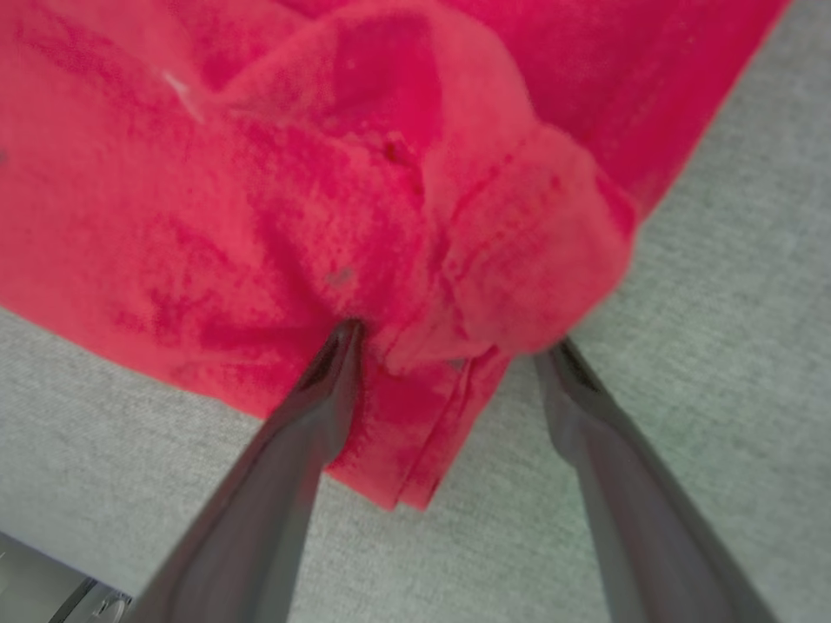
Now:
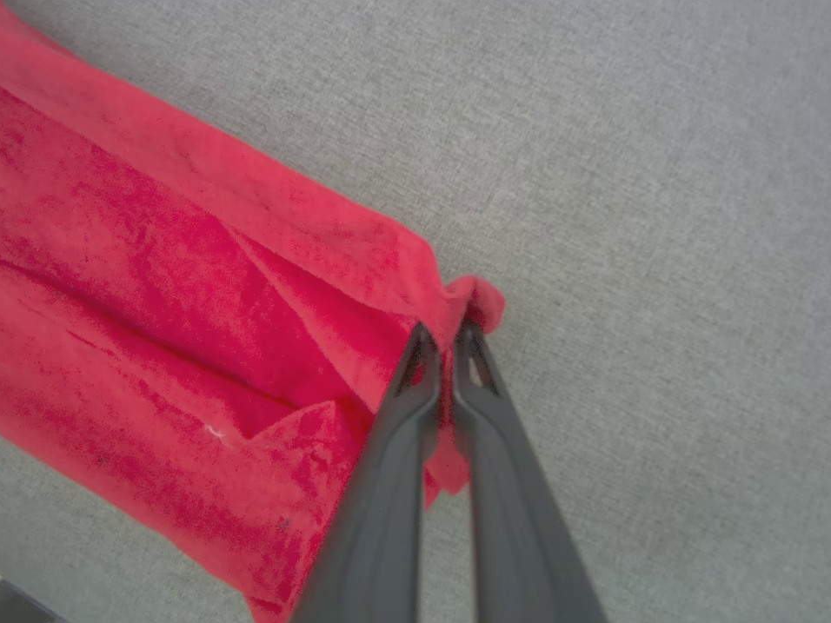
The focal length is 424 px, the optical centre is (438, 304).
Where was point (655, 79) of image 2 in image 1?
out of view
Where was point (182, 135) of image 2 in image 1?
out of view
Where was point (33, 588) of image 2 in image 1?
[70, 564]
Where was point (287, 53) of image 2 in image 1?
out of view
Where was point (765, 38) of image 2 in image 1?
out of view
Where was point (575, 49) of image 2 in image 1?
out of view
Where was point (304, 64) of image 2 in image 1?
out of view
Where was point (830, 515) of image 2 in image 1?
out of view
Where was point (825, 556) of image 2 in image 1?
out of view
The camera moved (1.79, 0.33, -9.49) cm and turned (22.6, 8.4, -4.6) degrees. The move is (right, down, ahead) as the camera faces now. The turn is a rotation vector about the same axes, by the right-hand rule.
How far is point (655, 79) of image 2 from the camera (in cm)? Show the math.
Same point in image 1: out of view, so can't triangulate
Depth ≈ 19.9 cm
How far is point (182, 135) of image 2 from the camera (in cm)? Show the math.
Same point in image 1: out of view, so can't triangulate
Depth ≈ 16.3 cm
